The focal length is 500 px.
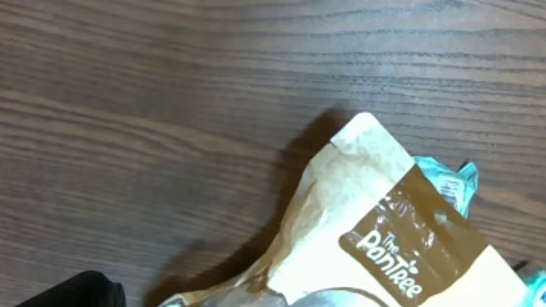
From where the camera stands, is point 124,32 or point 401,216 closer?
point 401,216

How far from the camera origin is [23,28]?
32.2 centimetres

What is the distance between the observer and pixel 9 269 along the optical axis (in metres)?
0.352

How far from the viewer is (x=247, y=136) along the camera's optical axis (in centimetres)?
33.2

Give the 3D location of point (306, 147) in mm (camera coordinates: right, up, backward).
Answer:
(23, 4, -332)

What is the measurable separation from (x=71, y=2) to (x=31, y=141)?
0.293ft

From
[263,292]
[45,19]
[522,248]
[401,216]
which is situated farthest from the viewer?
[522,248]

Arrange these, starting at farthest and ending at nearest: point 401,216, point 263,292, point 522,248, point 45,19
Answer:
point 522,248 > point 45,19 > point 263,292 > point 401,216

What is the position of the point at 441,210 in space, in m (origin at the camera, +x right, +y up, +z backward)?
(0.097, -0.033, -0.278)

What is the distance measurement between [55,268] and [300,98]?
19.2 cm

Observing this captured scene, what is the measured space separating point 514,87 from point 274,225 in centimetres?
19.0

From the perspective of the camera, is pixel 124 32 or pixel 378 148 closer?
pixel 378 148

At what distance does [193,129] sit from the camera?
0.331 metres

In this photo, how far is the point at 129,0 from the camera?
1.040 ft

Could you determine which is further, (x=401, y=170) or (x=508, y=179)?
(x=508, y=179)

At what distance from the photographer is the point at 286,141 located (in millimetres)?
332

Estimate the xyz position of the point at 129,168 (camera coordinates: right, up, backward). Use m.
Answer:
(-0.089, -0.009, -0.337)

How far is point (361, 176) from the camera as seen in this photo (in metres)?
0.273

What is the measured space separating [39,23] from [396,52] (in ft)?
0.724

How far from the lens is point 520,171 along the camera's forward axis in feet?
1.090

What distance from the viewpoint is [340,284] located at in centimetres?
29.4

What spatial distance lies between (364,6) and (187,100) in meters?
0.128

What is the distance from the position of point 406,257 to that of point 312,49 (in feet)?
0.467
